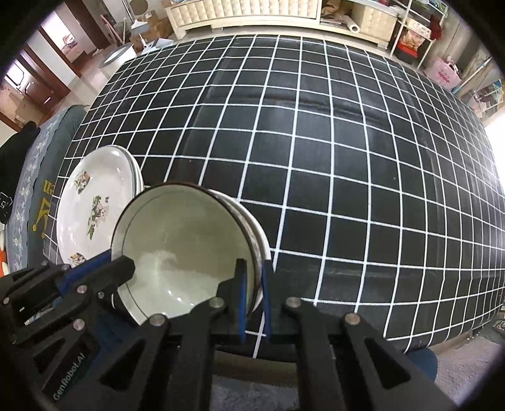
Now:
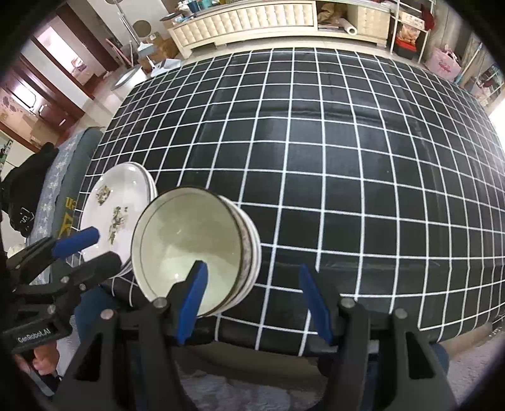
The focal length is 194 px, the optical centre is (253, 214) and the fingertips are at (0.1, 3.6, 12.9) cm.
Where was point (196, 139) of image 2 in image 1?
[190, 123]
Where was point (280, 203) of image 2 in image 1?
[285, 203]
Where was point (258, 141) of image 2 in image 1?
[261, 131]
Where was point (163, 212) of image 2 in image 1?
[152, 207]
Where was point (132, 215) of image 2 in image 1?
[114, 207]
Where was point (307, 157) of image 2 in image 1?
[314, 154]
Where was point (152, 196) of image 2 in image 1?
[138, 186]
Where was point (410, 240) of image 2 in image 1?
[411, 249]
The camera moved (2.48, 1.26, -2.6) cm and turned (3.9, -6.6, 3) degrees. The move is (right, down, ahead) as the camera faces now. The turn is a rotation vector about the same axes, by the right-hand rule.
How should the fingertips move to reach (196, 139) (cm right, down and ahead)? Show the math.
Match in image 1: (190, 123)
Lens distortion: too large to triangulate
Depth by eye ≈ 28.8 cm
Right of the camera ≈ -9.3 cm
Down from the camera ≈ -12.1 cm
From the fingertips = (right, down, depth) − fingertips = (-9.3, -12.1, 28.8) − (0.1, 3.6, 12.9) = (-9.4, -15.7, 15.9) cm
Is that point where the fingertips would close? no
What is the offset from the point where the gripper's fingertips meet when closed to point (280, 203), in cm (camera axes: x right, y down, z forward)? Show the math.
Match in image 1: (285, 203)
Lens distortion: small
Corrected for the turn = (285, 203) rotated by (-3.9, 6.6, -3) degrees = (308, 214)
Parallax in x = 308 − 280 = 28 px
Pixels from centre = 308 − 253 = 55 px
Depth = (focal length × move right − pixels from centre × move ahead) / parallax = (194 × 2.48 − 55 × (-2.6)) / 28 = (481.12 − (-143)) / 28 = 624.12 / 28 = 22.3 cm
Right of the camera = (x − centre x) × depth / focal length = (280 − 253) × 22.3 / 194 = 3.1 cm
Down from the camera = (y − centre y) × depth / focal length = (203 − 214) × 22.3 / 194 = -1.3 cm
From the fingertips = (right, down, depth) − fingertips = (3.1, -1.3, 22.3) − (0.1, 3.6, 12.9) = (3.0, -4.9, 9.4) cm
Is that point where the fingertips would close? no
